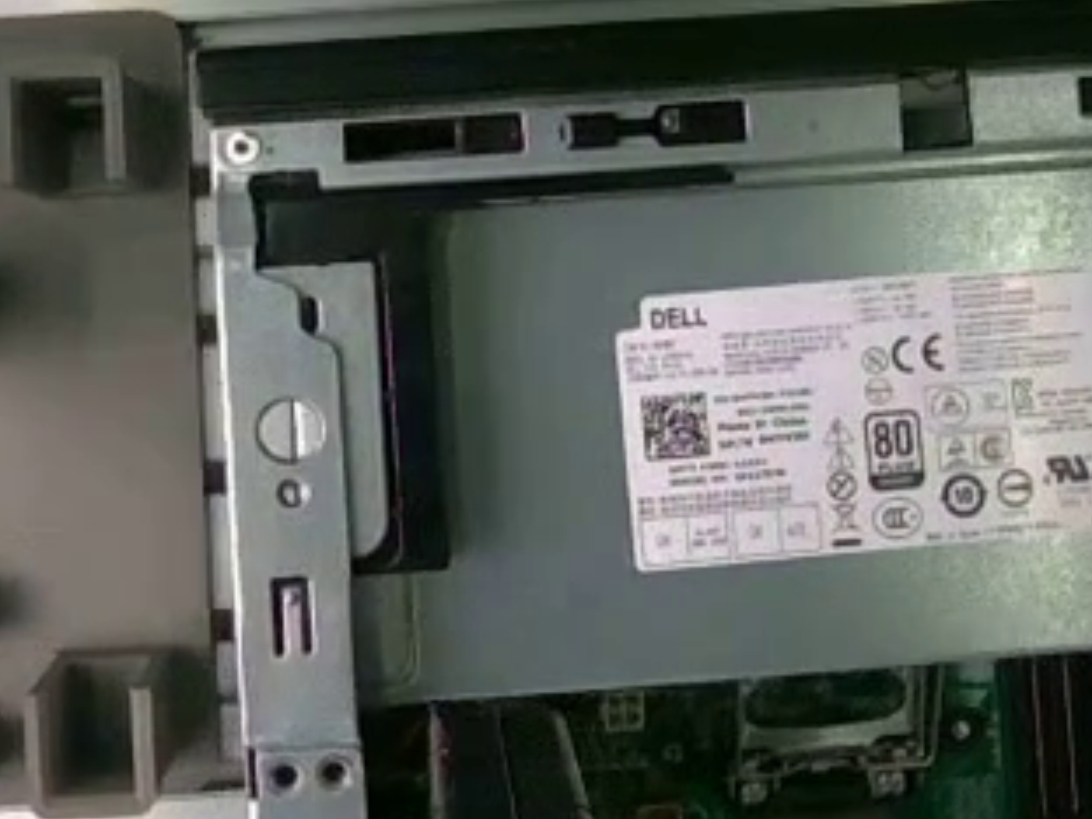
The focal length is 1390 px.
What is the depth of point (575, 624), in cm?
21.5
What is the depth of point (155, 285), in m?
0.370
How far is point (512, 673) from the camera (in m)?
0.215
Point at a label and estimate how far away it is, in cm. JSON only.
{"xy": [883, 411], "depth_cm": 21.7}
